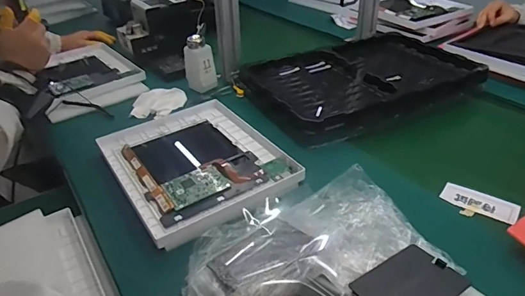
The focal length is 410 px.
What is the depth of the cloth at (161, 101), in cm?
92.1
